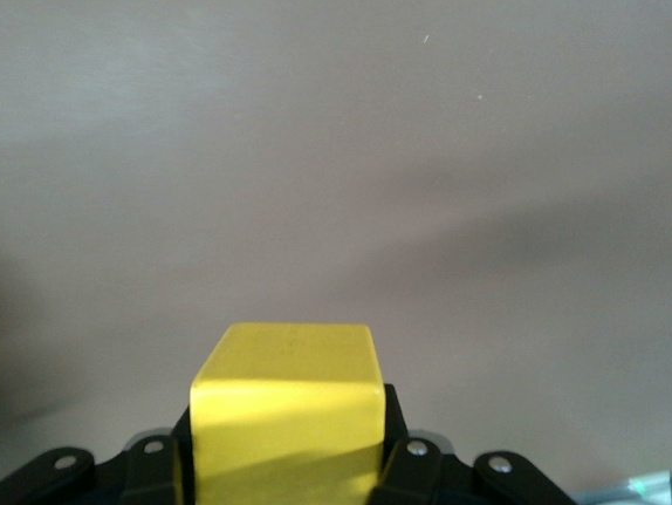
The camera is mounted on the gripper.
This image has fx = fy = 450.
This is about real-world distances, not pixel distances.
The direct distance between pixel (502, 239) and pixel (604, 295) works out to one hundred twenty-four millimetres.
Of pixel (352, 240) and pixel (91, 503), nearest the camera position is pixel (91, 503).
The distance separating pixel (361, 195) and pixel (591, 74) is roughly two hundred twenty-four millimetres.
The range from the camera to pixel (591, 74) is three hundred eighty-seven millimetres.
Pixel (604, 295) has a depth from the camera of four hundred fifty-two millimetres.
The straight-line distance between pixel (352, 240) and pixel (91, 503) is three hundred forty-one millimetres.
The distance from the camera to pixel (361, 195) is four hundred seventeen millimetres.
